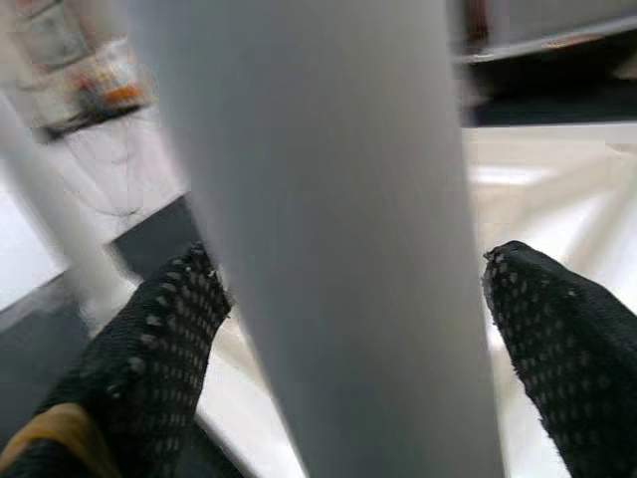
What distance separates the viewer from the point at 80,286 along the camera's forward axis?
0.996ft

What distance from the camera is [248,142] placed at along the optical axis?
0.199 feet

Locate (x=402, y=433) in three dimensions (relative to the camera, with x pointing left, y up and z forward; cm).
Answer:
(-1.4, -3.4, 7.0)

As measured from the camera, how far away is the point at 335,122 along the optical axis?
0.059 m

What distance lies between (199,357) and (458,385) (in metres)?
0.048

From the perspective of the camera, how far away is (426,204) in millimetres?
62

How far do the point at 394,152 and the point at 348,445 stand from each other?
51mm

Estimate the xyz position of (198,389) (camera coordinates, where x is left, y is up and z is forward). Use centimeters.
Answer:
(2.2, -2.7, 7.3)

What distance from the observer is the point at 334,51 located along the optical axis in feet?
0.184

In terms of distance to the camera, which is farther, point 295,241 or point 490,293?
point 490,293

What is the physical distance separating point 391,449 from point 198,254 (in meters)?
0.051

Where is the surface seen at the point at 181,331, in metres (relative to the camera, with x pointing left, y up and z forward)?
(0.024, -0.016, 0.068)

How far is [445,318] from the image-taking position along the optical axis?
0.227ft

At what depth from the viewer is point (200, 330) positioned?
74 millimetres

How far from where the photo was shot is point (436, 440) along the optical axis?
7.3cm

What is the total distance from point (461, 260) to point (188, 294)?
0.049 metres

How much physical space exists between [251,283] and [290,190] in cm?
1.7

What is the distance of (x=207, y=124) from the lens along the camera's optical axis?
6.1 cm

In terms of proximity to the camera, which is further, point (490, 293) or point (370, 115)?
point (490, 293)
